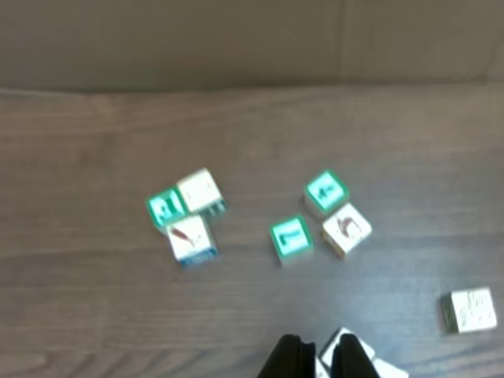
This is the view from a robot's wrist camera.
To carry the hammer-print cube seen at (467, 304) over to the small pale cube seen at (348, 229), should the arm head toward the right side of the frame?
No

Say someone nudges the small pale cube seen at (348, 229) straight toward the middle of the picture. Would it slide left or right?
Left

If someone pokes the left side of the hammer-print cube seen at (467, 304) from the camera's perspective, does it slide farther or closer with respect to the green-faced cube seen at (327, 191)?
Farther

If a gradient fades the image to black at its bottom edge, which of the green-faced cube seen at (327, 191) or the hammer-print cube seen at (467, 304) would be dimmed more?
The hammer-print cube

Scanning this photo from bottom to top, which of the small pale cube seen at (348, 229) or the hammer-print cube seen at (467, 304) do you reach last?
The small pale cube

